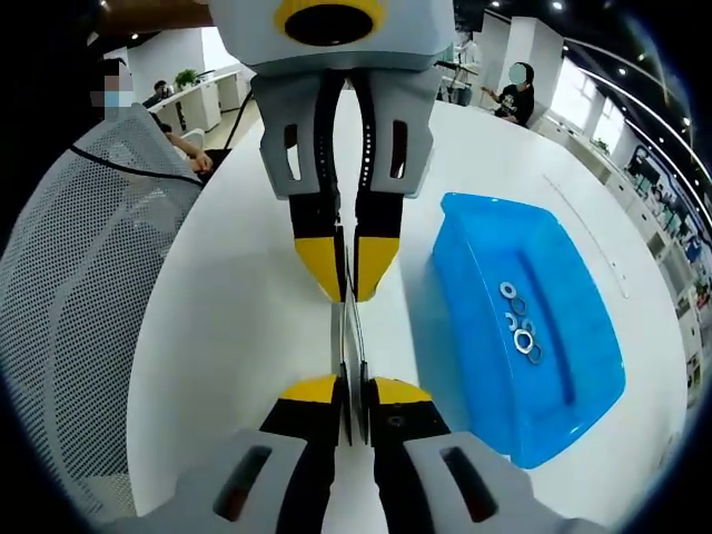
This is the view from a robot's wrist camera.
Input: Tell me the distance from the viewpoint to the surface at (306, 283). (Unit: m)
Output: 0.160 metres.
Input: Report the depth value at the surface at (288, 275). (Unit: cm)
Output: 16.3 centimetres.
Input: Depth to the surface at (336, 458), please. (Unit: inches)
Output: 3.8 inches.
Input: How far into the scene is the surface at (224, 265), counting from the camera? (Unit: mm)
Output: 165 millimetres.
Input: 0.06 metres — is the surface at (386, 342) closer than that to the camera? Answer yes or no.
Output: No.
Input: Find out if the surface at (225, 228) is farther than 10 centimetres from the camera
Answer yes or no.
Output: Yes.
